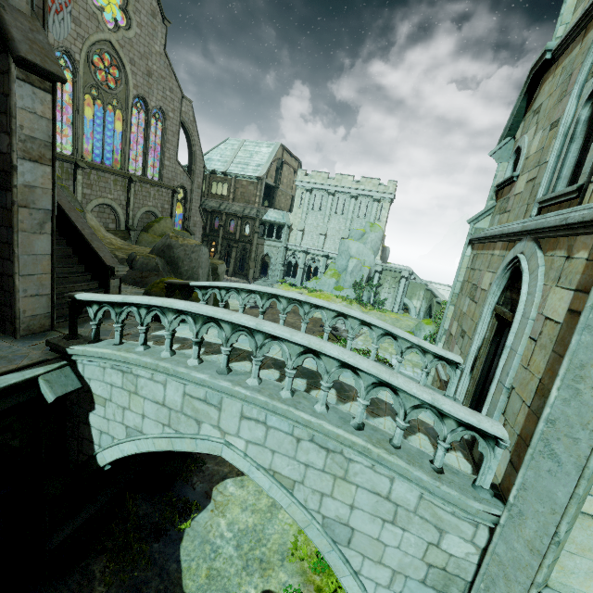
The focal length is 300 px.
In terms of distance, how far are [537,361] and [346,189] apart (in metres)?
39.8

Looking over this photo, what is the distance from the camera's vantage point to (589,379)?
11.1ft

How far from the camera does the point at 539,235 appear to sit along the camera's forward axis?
5.40 m

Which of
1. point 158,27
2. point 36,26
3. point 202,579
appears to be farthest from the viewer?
point 158,27

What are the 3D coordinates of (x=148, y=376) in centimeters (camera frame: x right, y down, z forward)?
(-308, 167, 617)

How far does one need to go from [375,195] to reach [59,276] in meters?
37.9

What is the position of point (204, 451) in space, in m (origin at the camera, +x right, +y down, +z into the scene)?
(-1.85, 3.12, 5.96)

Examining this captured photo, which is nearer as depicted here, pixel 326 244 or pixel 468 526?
pixel 468 526

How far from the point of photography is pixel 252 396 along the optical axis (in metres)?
5.25

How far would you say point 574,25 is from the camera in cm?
643

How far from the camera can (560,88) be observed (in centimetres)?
677

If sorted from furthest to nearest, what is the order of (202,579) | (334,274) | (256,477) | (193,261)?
(334,274) > (193,261) > (202,579) > (256,477)

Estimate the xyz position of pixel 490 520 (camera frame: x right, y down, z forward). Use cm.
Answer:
(280, 323, 428)

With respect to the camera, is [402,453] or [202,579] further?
[202,579]

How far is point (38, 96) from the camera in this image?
646cm

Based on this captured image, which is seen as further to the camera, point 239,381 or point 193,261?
point 193,261

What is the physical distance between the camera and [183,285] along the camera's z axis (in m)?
9.49

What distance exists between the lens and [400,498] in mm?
4828

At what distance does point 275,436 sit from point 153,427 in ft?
9.34

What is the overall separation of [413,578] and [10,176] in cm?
1104

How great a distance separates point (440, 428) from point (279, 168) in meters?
45.8

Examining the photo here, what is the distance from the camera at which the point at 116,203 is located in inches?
1041

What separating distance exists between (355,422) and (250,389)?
75.7 inches
